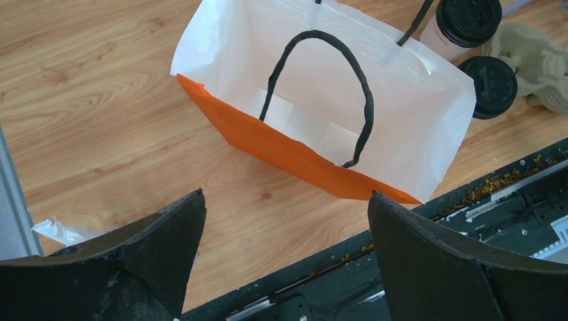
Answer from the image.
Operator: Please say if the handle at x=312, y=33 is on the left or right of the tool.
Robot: right
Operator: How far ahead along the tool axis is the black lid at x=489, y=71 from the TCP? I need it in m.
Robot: 0.264 metres
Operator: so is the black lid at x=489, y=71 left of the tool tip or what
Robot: no
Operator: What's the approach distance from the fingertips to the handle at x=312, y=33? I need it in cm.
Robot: 17.9 centimetres
